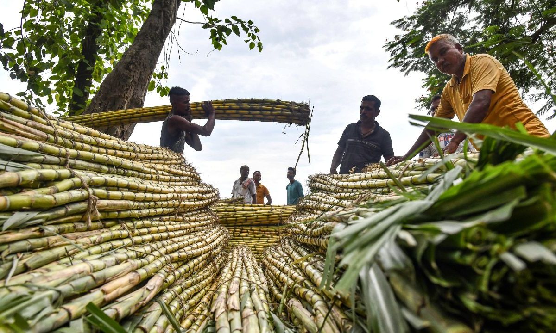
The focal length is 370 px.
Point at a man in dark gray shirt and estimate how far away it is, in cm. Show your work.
Pixel: (362, 140)
Opposite edges: (346, 173), (380, 100)
Size in the image = √((380 − 346)² + (173 − 100)²) = 81 px
Actual size ≈ 76.3 cm
Distance from the camera = focal length × actual size ÷ size in the image = 370 × 76.3 ÷ 81 = 348.5 cm
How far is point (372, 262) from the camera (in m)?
0.84
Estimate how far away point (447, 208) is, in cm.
82.1
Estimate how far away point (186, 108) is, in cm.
259.7
